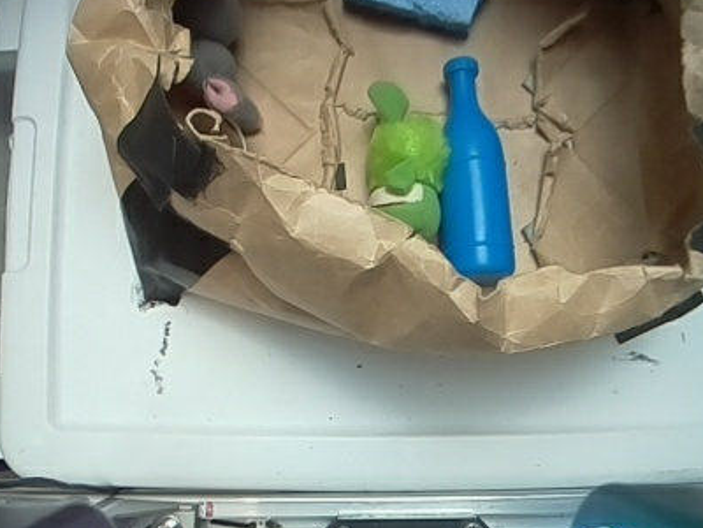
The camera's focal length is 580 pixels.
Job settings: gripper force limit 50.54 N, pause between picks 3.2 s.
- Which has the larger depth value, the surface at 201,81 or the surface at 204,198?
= surface at 201,81
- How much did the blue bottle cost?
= I can't tell the bottle's price from this photo.
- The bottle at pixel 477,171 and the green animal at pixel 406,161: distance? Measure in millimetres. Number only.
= 36
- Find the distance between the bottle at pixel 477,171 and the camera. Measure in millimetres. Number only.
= 278
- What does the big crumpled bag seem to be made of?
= Brown paper
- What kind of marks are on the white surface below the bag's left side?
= There are small, dark scribble-like marks running in a roughly vertical line.
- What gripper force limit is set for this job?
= The gripper force limit is set to 50.54 N.
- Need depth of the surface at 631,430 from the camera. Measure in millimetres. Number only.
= 274
